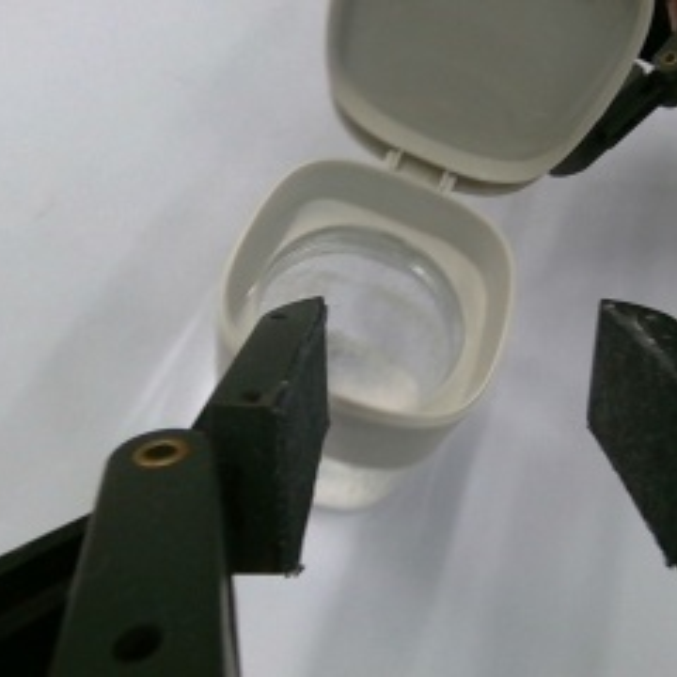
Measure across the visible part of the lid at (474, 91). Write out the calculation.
Real size ≈ 7.6 cm
Opposite edges: (334, 91), (616, 91)
Size in pixels = 616 - 334 = 282 px
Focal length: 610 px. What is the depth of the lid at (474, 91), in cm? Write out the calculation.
Depth = focal length * real size / size in pixels = 610 * 7.6 / 282 = 16.4 cm
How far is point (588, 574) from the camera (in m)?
0.243
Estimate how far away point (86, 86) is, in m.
0.295
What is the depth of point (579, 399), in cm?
28.1
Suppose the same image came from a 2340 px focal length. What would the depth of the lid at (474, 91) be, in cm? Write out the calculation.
Depth = focal length * real size / size in pixels = 2340 * 7.6 / 282 = 63.1 cm
